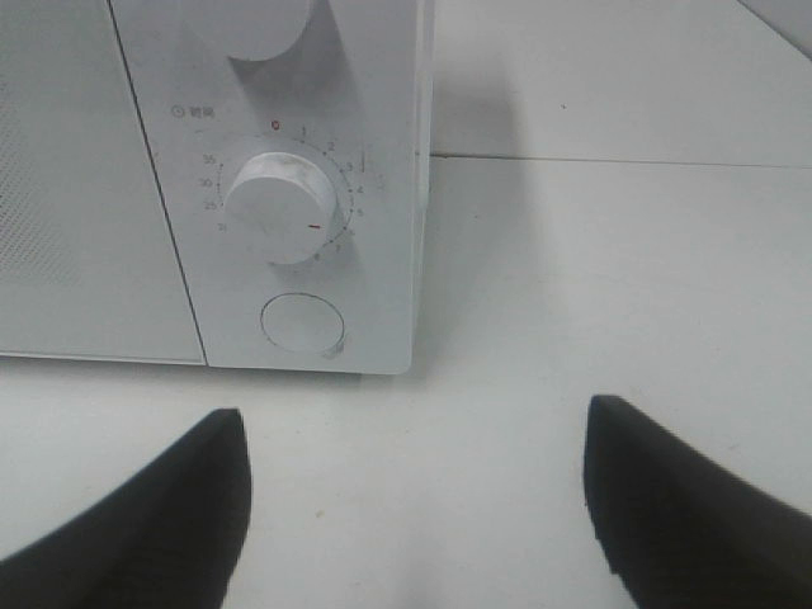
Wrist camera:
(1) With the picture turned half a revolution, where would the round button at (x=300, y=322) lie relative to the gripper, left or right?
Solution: right
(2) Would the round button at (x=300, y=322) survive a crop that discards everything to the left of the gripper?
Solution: no
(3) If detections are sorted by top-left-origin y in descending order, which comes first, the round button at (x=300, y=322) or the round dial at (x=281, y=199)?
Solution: the round button
